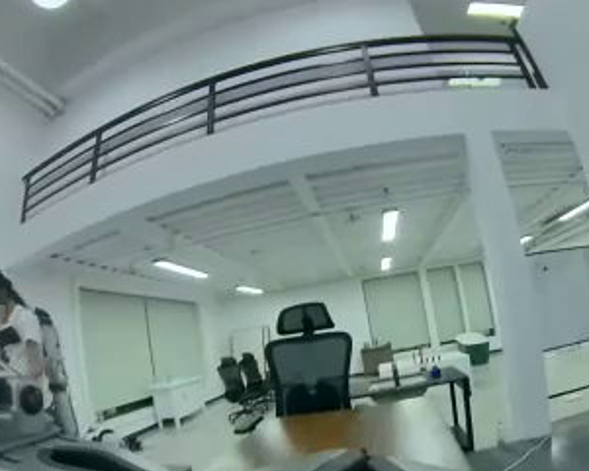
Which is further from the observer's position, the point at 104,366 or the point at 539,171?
the point at 104,366

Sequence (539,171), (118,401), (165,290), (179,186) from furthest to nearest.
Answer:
(165,290)
(118,401)
(539,171)
(179,186)

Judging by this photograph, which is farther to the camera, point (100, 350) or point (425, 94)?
point (100, 350)

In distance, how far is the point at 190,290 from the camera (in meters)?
5.510

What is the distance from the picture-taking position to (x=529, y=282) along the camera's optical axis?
1.583 m

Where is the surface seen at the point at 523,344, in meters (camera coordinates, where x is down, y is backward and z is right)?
(0.673, -1.472, 1.502)

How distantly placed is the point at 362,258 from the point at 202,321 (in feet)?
10.295

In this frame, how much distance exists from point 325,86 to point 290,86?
31.3 cm

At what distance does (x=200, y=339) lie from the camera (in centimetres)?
538.5

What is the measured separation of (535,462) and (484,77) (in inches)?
124.01

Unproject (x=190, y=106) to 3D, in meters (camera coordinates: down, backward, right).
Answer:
(-1.274, -2.969, -1.034)

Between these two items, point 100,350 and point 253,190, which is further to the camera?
point 100,350

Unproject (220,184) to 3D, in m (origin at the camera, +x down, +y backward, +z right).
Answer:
(-0.423, -2.547, -0.611)

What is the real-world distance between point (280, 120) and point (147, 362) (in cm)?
515.3

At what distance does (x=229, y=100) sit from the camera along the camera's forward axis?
2826 millimetres

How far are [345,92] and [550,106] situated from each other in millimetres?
1759

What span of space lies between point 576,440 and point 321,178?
3077mm

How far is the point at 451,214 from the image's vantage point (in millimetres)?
3682

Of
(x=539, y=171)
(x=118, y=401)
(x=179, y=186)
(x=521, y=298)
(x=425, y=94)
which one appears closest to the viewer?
(x=521, y=298)

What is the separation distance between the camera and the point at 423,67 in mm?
2471

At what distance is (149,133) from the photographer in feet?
9.986

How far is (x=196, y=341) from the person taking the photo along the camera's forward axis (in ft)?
17.668

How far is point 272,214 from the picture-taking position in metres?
3.578
